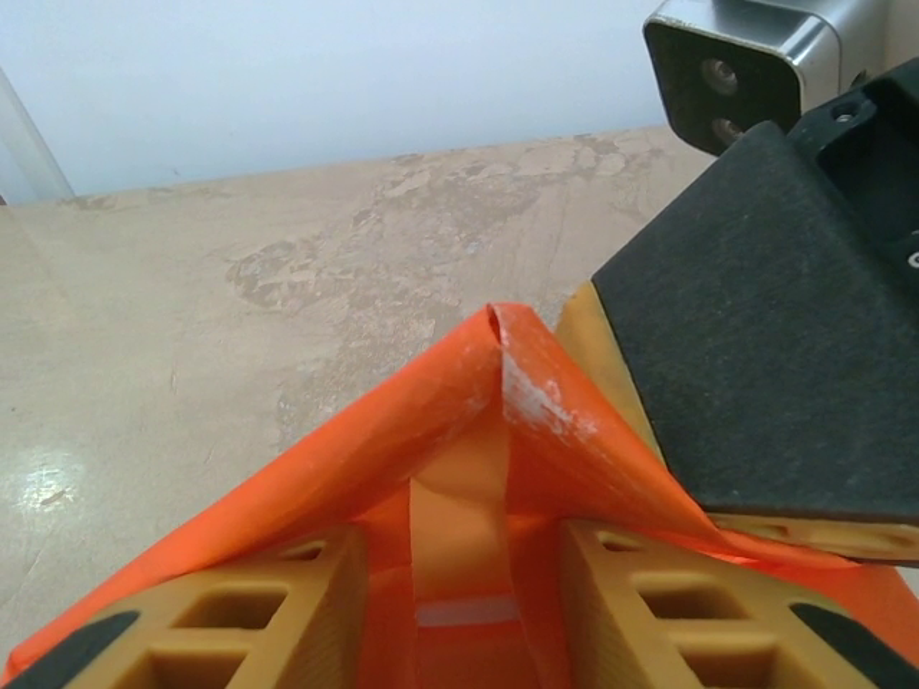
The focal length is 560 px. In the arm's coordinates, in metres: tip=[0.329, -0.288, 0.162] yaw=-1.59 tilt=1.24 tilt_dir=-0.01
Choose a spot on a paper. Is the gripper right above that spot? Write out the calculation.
Paper: at (345, 474)
Where the gripper would land: (458, 544)
Offset right in the picture ≈ -0.016 m
Offset up in the picture ≈ 0.001 m
Picture right, in the arm's axes = (cos(yaw), sin(yaw)) = (cos(-1.59), sin(-1.59)) = (-0.019, -1.000)
Picture up, in the arm's axes = (-sin(yaw), cos(yaw)) = (1.000, -0.019)
Move = offset right × picture right + offset up × picture up = -0.016 × (-0.019, -1.000) + 0.001 × (1.000, -0.019) = (0.001, 0.016) m
Goal = tip + move = (0.329, -0.288) + (0.001, 0.016) = (0.330, -0.272) m
Distance to move = √(0.001² + 0.016²) = 0.016 m
Lined up (within 0.02 m)? 0.016 < 0.02, so yes
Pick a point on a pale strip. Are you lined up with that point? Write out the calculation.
Pale strip: at (467, 613)
Where the gripper would land: (458, 544)
Offset right in the picture ≈ 0.002 m
Offset up in the picture ≈ -0.007 m
Picture right, in the arm's axes = (cos(yaw), sin(yaw)) = (cos(-1.59), sin(-1.59)) = (-0.019, -1.000)
Picture up, in the arm's axes = (-sin(yaw), cos(yaw)) = (1.000, -0.019)
Move = offset right × picture right + offset up × picture up = 0.002 × (-0.019, -1.000) + (-0.007) × (1.000, -0.019) = (-0.007, -0.002) m
Goal = tip + move = (0.329, -0.288) + (-0.007, -0.002) = (0.322, -0.290) m
Distance to move = √((-0.007)² + (-0.002)²) = 0.007 m
Lined up (within 0.02 m)? 0.007 < 0.02, so yes
